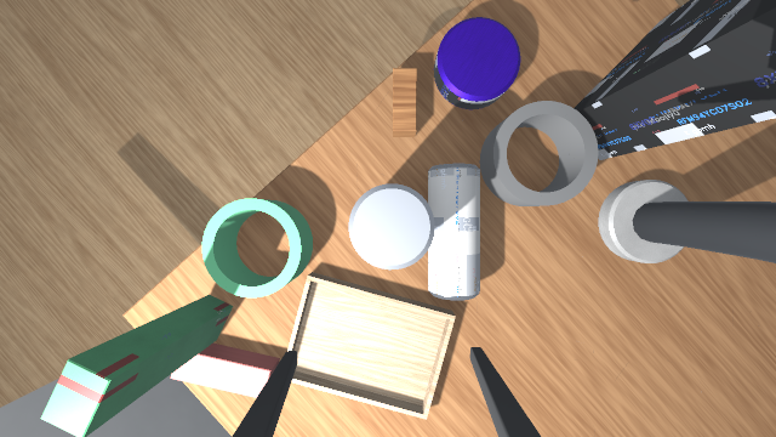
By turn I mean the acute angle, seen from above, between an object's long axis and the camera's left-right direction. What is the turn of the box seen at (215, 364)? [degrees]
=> Approximately 13°
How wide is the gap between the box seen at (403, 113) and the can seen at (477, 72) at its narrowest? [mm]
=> Approximately 20 mm
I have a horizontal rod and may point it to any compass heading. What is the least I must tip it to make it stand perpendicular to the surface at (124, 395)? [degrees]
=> Approximately 0°
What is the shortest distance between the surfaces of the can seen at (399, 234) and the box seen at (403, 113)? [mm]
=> Approximately 62 mm
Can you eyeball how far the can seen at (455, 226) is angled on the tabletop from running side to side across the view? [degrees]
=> Approximately 90°
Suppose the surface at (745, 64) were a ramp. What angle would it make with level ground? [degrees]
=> Approximately 90°
